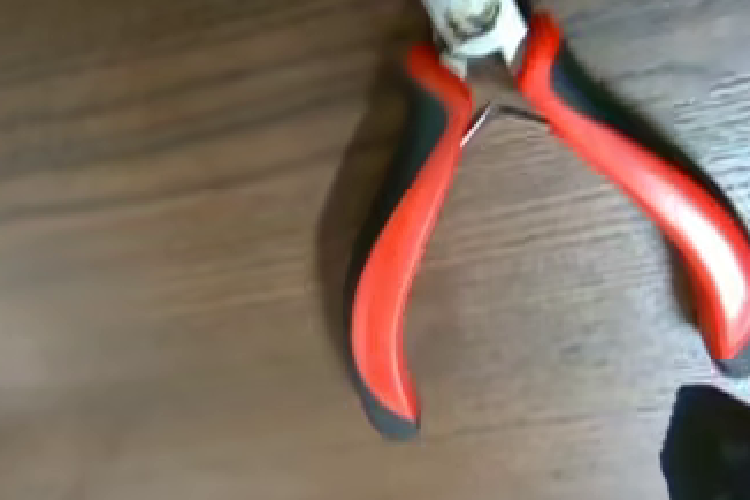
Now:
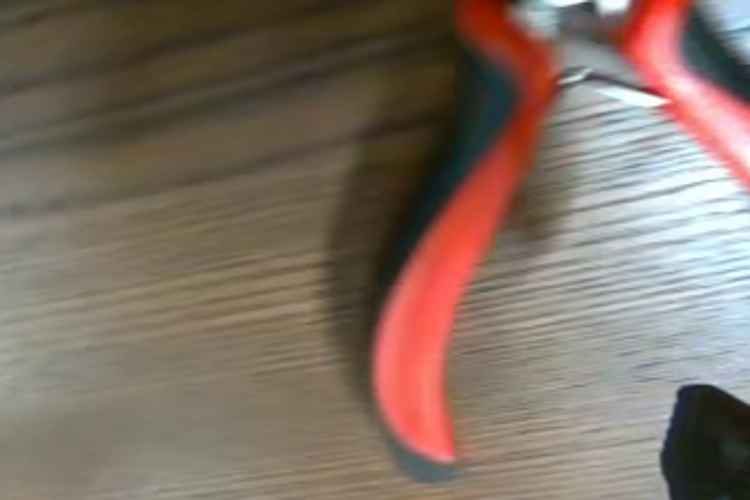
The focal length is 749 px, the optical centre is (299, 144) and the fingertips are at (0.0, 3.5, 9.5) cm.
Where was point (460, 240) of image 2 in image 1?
[409, 237]
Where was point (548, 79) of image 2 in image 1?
[470, 110]
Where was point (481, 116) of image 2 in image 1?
[423, 138]
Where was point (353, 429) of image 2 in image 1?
[338, 401]
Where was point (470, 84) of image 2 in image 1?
[415, 113]
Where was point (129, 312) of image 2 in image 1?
[162, 293]
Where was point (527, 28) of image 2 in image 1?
[453, 72]
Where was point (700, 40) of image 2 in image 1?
[575, 83]
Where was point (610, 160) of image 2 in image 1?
[529, 175]
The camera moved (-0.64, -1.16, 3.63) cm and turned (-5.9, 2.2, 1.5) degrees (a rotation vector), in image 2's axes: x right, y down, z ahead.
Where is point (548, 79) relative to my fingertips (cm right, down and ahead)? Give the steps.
Same point in image 1: (470, 110)
Lens distortion: small
With the camera's turn undone = (470, 110) rotated by (5.9, -2.2, -1.5) degrees = (440, 29)
Disparity in x = 440 - 548 = -108 px
Pixels from centre = 440 - 299 = 141 px
Depth = (focal length * move right - pixels from centre * move ahead) / disparity = (749 * (-0.64) - 141 * 3.63) / (-108) = (-479.36 - 511.83) / (-108) = -991.19 / (-108) = 9.2 cm
Right of the camera = (x - centre x) * depth / focal length = (548 - 299) * 9.2 / 749 = 3.1 cm
Down from the camera = (y - centre y) * depth / focal length = (79 - 144) * 9.2 / 749 = -0.8 cm
Offset = (right, down, depth) - fingertips = (3.1, -0.8, 9.2) - (0.0, 3.5, 9.5) = (3.1, -4.3, -0.3) cm
Between the fingers? no
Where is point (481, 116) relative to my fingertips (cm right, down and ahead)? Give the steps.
Same point in image 1: (423, 138)
Lens distortion: small
With the camera's turn undone = (423, 138) rotated by (5.9, -2.2, -1.5) degrees = (393, 58)
Disparity in x = 393 - 481 = -88 px
Pixels from centre = 393 - 299 = 94 px
Depth = (focal length * move right - pixels from centre * move ahead) / disparity = (749 * (-0.64) - 94 * 3.63) / (-88) = (-479.36 - 341.22) / (-88) = -820.58 / (-88) = 9.3 cm
Right of the camera = (x - centre x) * depth / focal length = (481 - 299) * 9.3 / 749 = 2.3 cm
Down from the camera = (y - centre y) * depth / focal length = (116 - 144) * 9.3 / 749 = -0.3 cm
Offset = (right, down, depth) - fingertips = (2.3, -0.3, 9.3) - (0.0, 3.5, 9.5) = (2.3, -3.8, -0.2) cm
Between the fingers? no
